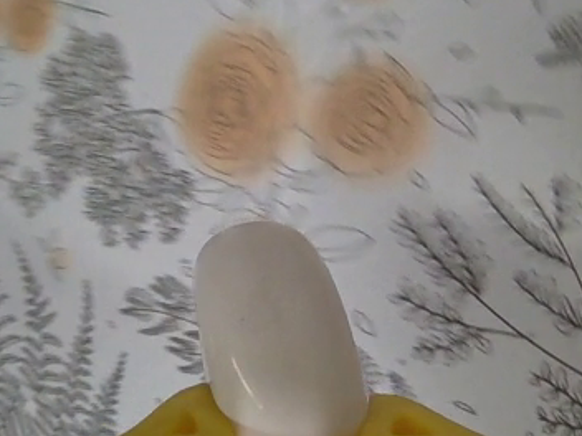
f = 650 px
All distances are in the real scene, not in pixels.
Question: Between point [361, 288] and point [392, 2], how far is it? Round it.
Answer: 0.07 meters

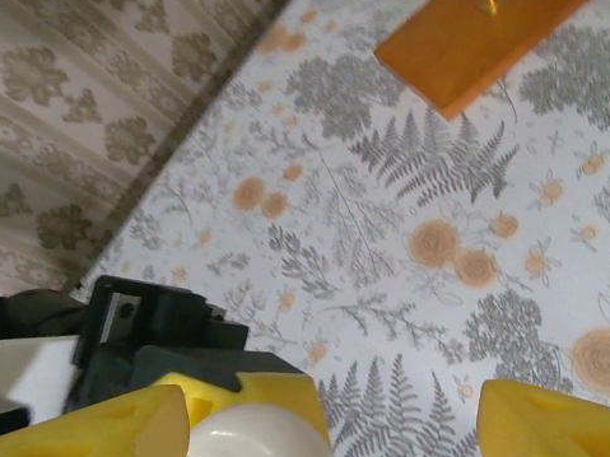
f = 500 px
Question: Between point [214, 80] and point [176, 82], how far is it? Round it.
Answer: 0.06 meters

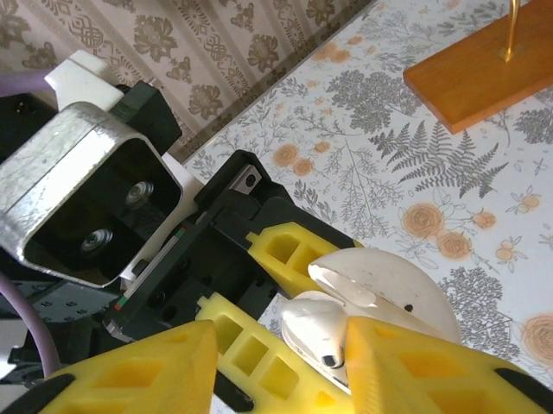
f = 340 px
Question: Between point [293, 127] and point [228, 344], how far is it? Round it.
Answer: 0.44 meters

